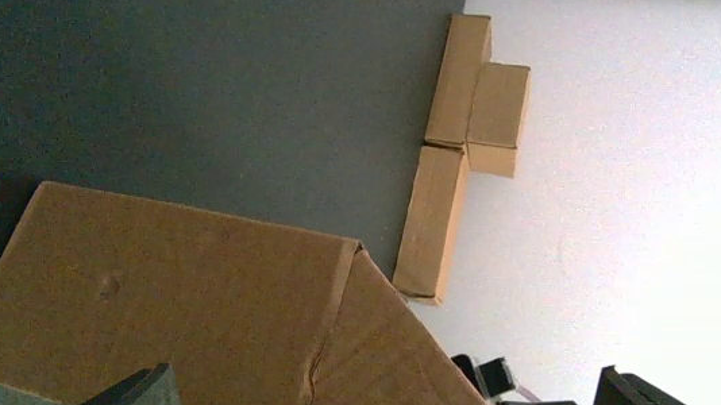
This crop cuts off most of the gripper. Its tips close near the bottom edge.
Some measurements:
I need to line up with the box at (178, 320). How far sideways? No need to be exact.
Left by 5 centimeters

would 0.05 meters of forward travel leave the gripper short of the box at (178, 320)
No

